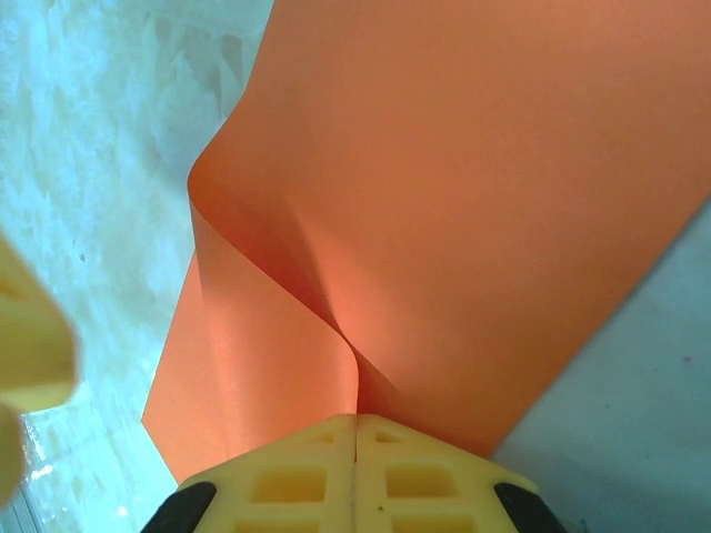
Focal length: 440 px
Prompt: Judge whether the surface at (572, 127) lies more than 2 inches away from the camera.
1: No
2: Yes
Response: 2: Yes

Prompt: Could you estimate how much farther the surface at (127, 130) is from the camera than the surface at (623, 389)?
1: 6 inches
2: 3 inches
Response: 2: 3 inches

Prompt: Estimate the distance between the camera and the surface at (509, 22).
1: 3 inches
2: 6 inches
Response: 1: 3 inches

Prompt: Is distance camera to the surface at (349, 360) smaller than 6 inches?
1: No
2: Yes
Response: 2: Yes

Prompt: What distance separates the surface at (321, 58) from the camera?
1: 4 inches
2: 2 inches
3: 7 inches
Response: 1: 4 inches

